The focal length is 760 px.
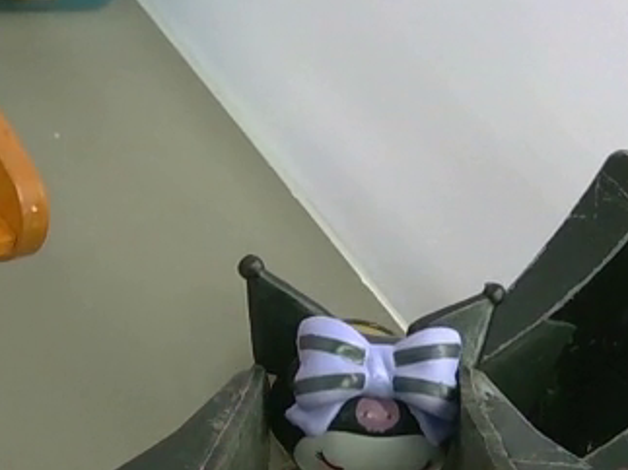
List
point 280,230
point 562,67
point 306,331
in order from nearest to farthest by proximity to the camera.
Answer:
point 306,331 → point 562,67 → point 280,230

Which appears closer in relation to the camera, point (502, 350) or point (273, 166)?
point (502, 350)

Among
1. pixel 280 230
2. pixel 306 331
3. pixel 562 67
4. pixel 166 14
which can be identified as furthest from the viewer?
pixel 166 14

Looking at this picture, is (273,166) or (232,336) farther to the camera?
(273,166)

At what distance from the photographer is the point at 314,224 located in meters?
0.655

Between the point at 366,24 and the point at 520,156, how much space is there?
16.8 cm

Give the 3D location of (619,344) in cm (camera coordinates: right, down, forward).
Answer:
(7.2, 2.6, 17.5)

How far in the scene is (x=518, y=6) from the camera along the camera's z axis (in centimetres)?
57.9

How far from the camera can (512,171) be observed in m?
0.622

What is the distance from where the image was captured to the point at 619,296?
0.566 feet

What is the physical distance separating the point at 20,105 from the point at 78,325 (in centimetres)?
16.8

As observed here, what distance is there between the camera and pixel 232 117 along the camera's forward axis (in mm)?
669

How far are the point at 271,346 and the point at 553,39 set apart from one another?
502 millimetres

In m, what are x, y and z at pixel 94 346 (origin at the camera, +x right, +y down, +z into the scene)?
(-0.131, 0.067, 0.457)

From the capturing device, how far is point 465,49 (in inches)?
23.99

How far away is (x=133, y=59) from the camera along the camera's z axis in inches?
24.81

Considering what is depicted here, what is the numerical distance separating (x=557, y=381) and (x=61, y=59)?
0.503 metres

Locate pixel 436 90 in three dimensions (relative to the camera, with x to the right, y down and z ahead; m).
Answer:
(0.102, -0.119, 0.632)

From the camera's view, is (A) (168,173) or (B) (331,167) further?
(B) (331,167)

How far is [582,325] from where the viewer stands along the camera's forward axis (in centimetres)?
17.1

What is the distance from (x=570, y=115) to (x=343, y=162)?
0.672ft

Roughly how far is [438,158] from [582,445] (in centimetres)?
49.8

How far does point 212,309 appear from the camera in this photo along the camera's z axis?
1.738 feet
